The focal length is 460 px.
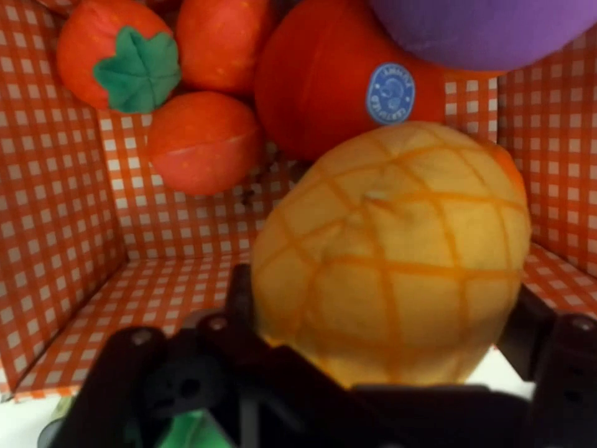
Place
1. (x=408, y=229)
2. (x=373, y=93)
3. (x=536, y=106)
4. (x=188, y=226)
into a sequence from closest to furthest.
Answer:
(x=408, y=229), (x=373, y=93), (x=536, y=106), (x=188, y=226)

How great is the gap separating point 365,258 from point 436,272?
0.018m

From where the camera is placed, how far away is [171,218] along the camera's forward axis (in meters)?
0.254

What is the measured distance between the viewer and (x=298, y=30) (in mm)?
183

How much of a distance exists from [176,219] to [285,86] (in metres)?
0.107

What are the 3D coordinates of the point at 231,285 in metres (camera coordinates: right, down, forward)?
(-0.021, 0.019, 0.141)

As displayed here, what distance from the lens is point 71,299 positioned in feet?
0.691

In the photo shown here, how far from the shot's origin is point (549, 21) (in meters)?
0.137

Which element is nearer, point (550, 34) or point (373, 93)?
point (550, 34)

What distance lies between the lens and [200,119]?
0.196 meters

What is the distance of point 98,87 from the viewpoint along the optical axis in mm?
194

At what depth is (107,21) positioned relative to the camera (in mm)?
182

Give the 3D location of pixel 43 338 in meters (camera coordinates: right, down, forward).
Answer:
(-0.110, 0.049, 0.191)

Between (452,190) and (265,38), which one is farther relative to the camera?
(265,38)

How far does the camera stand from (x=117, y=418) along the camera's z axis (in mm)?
84

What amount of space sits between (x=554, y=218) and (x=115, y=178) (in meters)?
0.222

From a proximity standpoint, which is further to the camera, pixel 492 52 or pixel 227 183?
pixel 227 183

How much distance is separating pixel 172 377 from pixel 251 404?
0.025 meters

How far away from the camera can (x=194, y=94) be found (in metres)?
0.203

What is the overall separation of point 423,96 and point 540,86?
76 mm

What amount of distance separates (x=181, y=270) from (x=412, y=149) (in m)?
0.158

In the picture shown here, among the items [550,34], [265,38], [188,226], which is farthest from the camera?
[188,226]

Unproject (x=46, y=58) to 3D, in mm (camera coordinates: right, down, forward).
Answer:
(-114, -75, 202)
